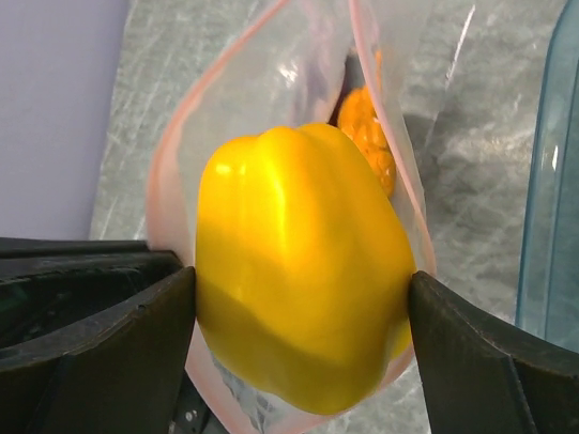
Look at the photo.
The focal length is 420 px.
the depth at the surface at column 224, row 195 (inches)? Roughly 5.3 in.
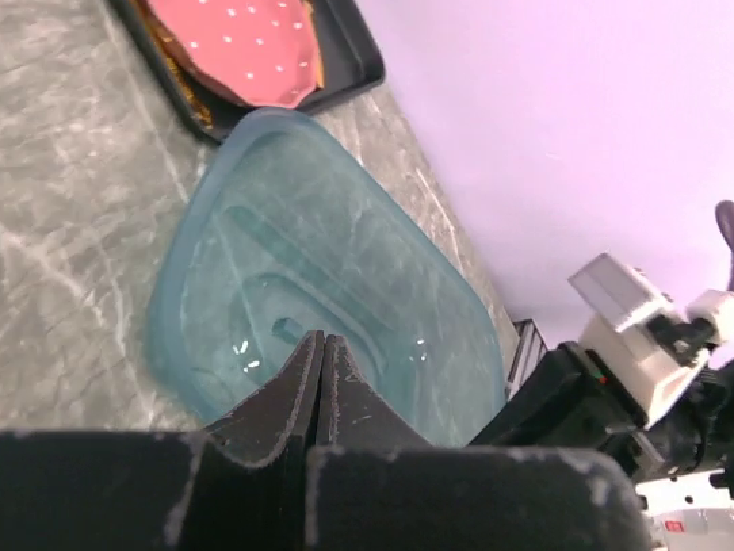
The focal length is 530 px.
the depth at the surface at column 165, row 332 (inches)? Roughly 13.7 in.
